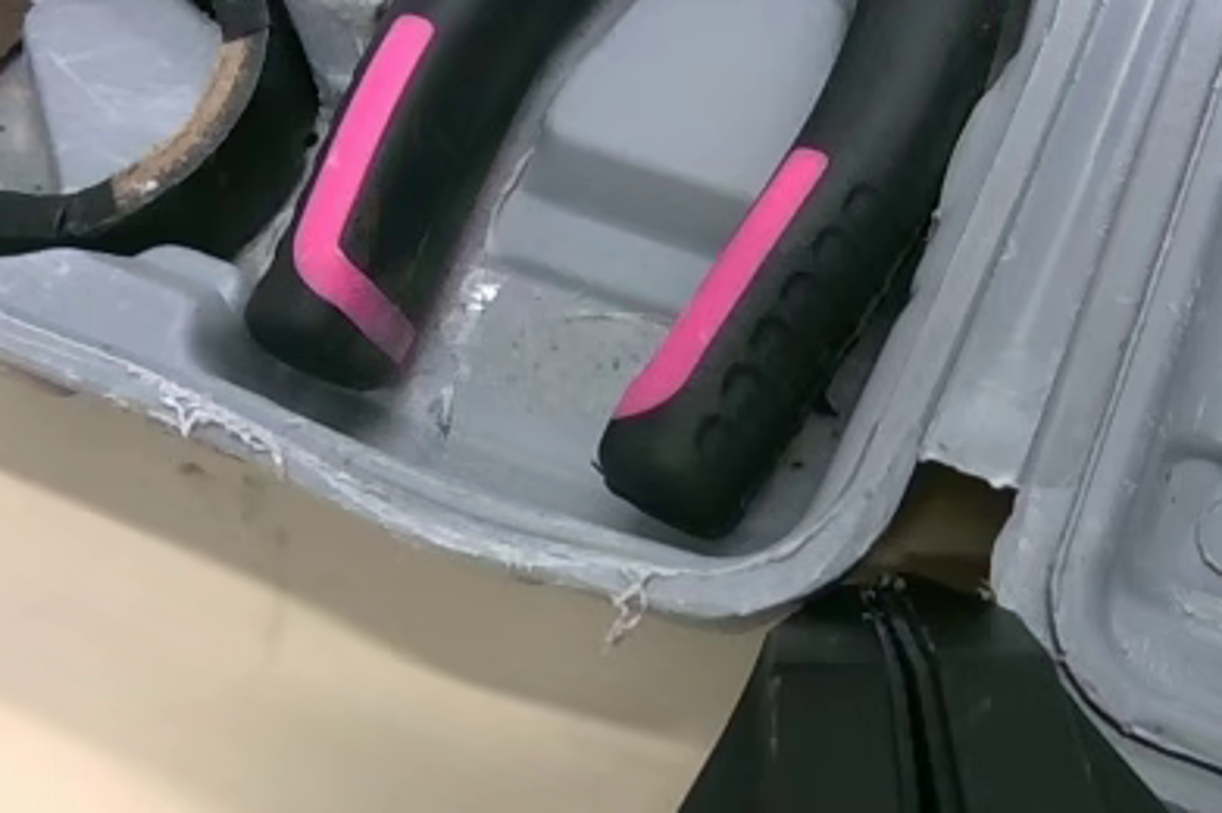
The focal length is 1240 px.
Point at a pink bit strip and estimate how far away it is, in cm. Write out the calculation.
Location: (786, 192)
Edge pixels: (637, 414), (818, 151)
Apparent span = √((818 − 637)² + (414 − 151)²) = 319 px
Actual span ≈ 2.7 cm
Distance from the camera = focal length × actual span ÷ apparent span = 1240 × 2.7 ÷ 319 = 10.5 cm
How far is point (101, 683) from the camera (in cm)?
10.9
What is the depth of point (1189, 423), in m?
0.102
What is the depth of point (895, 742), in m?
0.073
